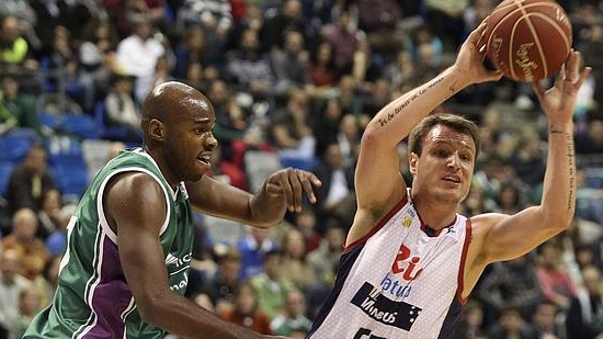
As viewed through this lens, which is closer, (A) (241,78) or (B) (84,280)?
(B) (84,280)

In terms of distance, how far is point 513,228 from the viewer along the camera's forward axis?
6340 mm

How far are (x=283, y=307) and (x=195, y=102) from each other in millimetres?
7659

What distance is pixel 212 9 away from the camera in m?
17.2

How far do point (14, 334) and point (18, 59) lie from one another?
4.50 m

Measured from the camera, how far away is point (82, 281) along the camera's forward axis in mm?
5390

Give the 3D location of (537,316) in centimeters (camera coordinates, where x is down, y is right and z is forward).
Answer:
(152, 244, 1390)

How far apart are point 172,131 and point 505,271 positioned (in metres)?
9.44

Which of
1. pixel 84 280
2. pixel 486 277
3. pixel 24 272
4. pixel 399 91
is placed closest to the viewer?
pixel 84 280

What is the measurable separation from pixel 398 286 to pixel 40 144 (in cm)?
771

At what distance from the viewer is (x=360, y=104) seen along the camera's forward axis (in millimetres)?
16521

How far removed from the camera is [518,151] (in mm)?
16443

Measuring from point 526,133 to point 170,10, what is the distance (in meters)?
4.87

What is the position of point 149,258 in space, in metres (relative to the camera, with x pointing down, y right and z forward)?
(0.34, -0.58, 5.11)

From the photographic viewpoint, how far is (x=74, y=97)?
15.0 meters

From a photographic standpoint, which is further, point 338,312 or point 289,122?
point 289,122

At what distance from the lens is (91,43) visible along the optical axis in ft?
50.2

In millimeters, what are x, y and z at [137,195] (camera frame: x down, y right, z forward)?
(102, -634, 5218)

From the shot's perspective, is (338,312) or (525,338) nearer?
(338,312)

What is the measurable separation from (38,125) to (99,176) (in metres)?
8.79

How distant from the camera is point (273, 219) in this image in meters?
6.03

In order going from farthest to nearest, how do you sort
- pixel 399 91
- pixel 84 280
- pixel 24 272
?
pixel 399 91, pixel 24 272, pixel 84 280

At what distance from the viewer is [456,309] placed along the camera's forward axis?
620 cm
